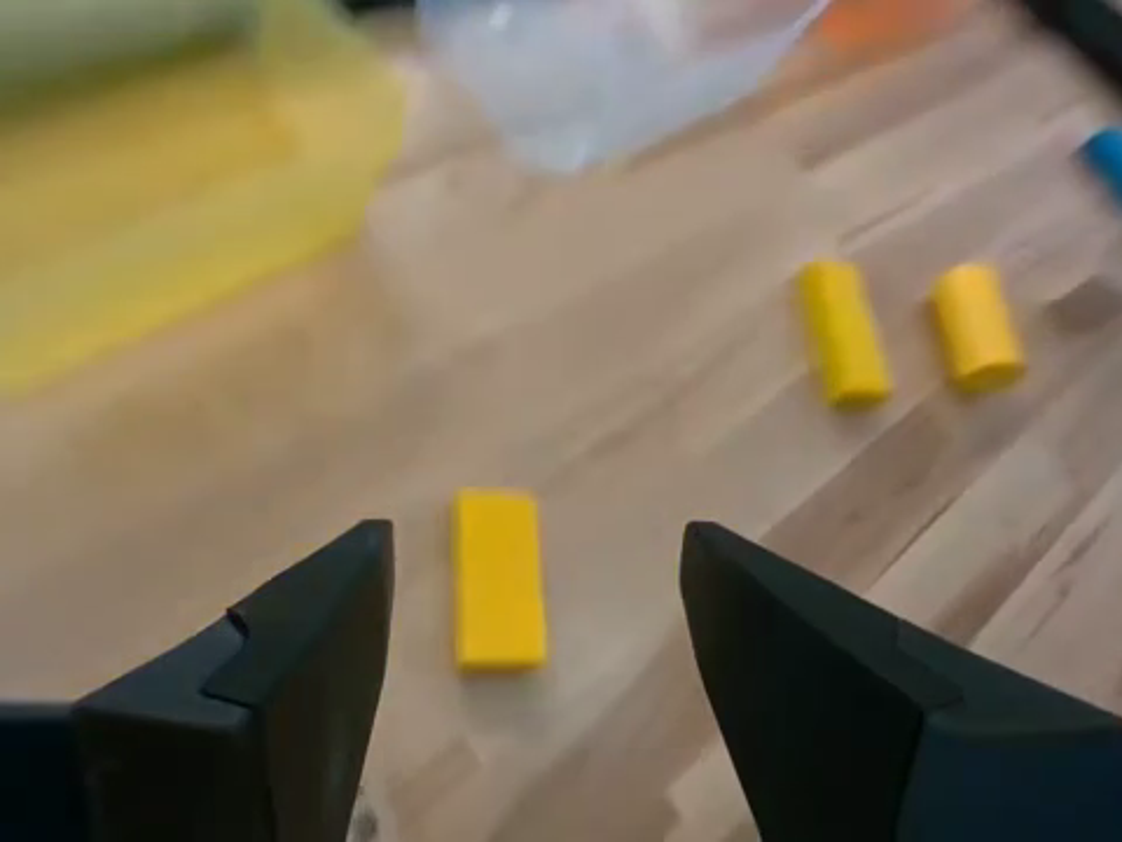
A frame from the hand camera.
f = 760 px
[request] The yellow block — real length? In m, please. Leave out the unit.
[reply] 0.064
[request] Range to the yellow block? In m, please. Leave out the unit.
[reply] 0.264
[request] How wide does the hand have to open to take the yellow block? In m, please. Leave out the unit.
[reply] 0.031
